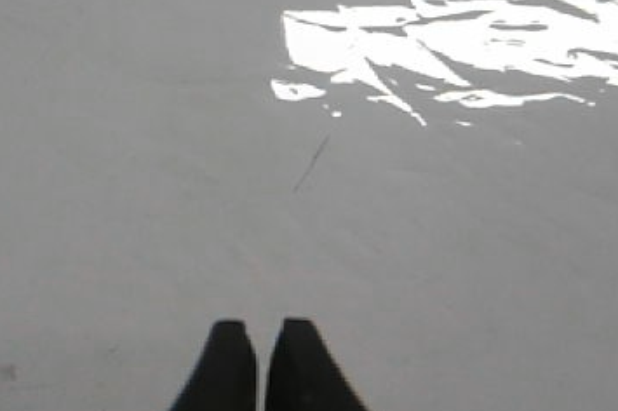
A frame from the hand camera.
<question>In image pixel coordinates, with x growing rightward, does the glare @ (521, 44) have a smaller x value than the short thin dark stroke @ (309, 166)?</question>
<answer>No</answer>
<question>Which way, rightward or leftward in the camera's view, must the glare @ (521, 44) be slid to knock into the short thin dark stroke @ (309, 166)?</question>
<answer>Leftward</answer>
